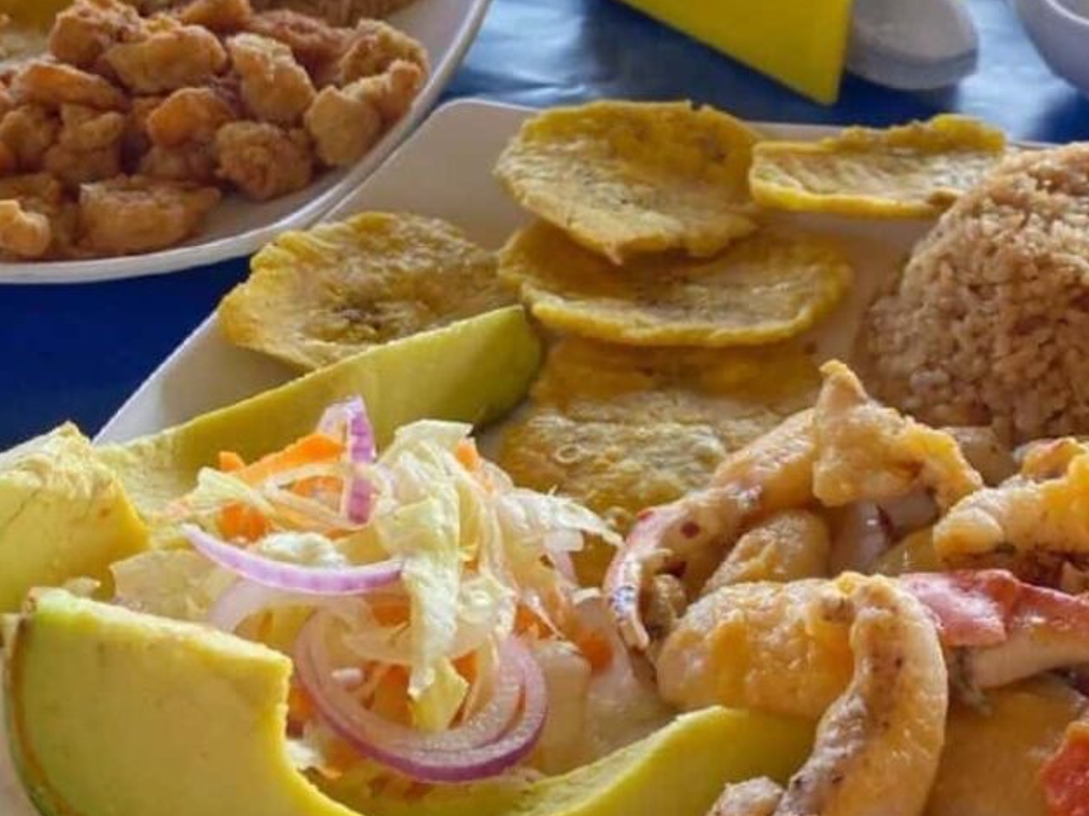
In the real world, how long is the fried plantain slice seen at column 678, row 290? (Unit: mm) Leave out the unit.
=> 83
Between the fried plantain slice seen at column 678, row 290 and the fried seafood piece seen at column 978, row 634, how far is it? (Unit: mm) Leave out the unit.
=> 183
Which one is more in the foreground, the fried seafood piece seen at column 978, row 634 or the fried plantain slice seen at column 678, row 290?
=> fried seafood piece
